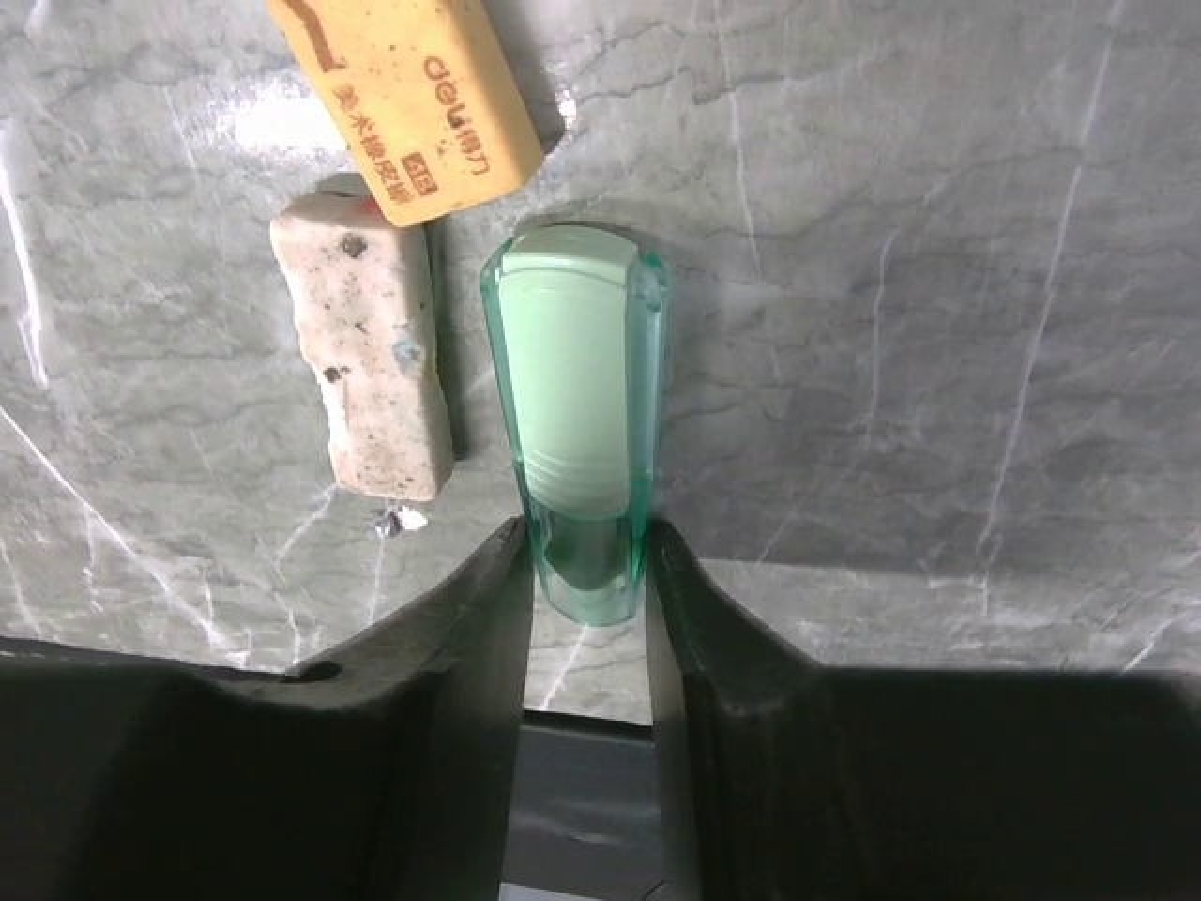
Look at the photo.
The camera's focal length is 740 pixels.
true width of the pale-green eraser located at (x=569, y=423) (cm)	2.5
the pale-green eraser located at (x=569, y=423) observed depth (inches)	4.7
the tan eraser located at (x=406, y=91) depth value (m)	0.090
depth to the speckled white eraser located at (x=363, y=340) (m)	0.117
